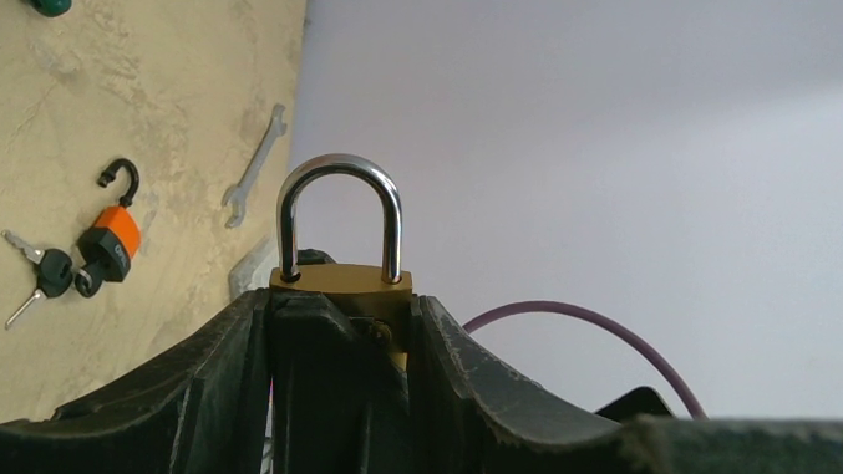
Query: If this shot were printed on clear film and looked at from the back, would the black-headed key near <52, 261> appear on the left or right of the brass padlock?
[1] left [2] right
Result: 2
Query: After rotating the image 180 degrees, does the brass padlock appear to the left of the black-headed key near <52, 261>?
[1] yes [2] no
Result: 1
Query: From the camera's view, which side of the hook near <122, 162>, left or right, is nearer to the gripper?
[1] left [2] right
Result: 2
